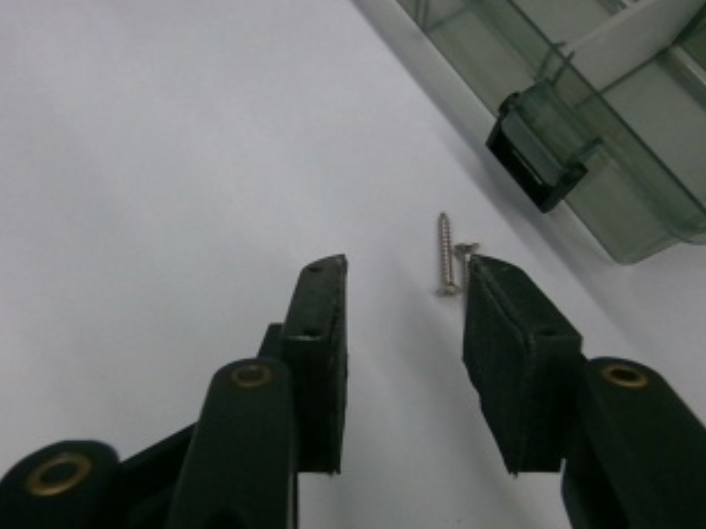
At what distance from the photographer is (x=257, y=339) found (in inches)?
5.32

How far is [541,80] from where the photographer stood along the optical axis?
11.2 centimetres

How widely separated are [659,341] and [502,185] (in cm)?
6.0

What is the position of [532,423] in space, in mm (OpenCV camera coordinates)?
(27, 24, 74)

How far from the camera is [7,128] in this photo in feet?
0.515

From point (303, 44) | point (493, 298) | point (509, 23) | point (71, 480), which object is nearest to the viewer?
point (71, 480)

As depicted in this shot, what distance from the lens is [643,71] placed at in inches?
5.89

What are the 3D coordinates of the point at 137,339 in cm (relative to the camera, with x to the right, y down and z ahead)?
(-5.9, 2.1, 13.7)

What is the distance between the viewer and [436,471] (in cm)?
12.4

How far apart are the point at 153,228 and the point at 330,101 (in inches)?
2.59

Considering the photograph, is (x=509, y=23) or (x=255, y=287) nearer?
(x=509, y=23)

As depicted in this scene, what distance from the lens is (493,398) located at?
0.086 m

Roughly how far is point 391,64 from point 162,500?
0.137 metres

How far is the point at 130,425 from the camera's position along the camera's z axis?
0.131m

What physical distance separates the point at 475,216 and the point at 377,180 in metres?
0.030

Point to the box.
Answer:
(677, 164)

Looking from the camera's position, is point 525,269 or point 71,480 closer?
point 71,480

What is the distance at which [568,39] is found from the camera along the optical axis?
154 mm
